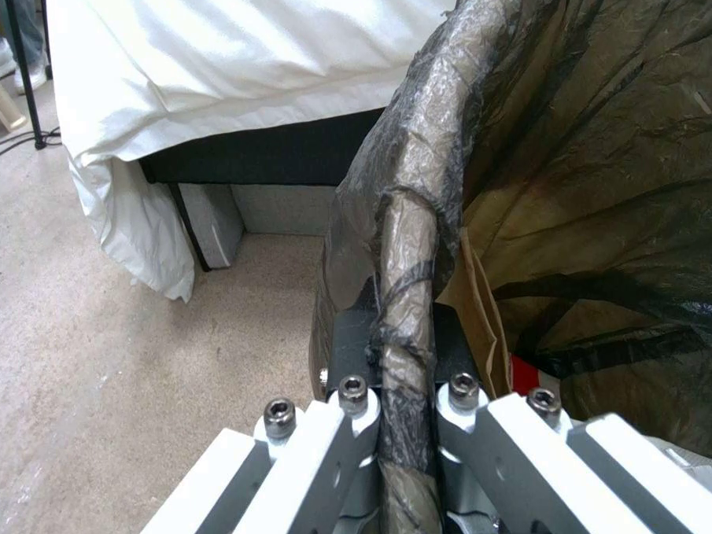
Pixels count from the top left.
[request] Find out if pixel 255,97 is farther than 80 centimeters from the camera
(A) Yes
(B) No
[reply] (B) No
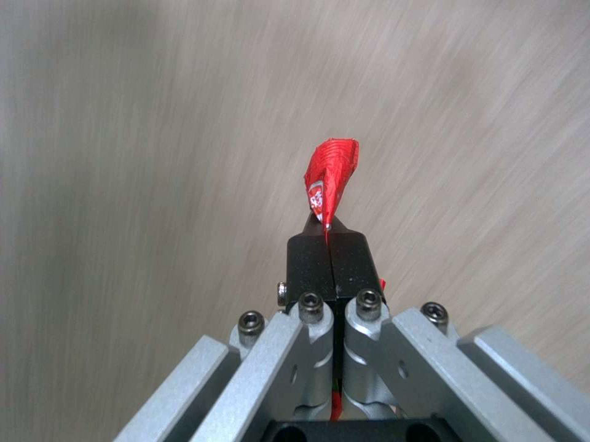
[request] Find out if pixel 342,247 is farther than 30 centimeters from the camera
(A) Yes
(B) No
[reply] (B) No
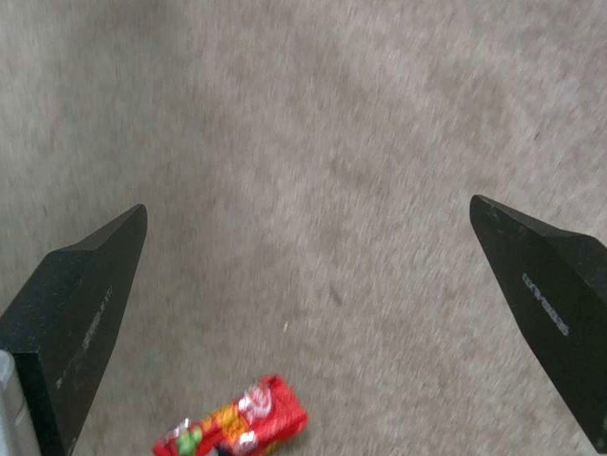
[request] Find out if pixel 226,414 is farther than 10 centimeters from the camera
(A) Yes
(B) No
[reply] (A) Yes
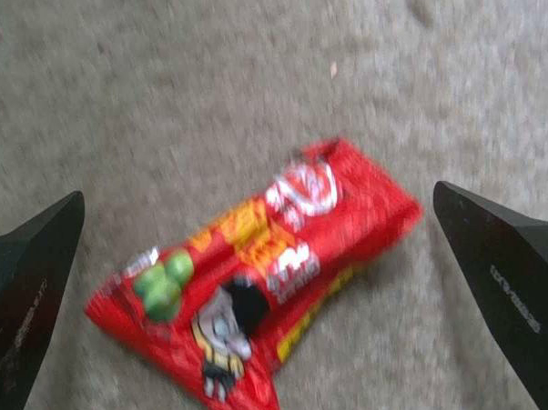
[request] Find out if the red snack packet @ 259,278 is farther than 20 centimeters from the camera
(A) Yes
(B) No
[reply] (B) No
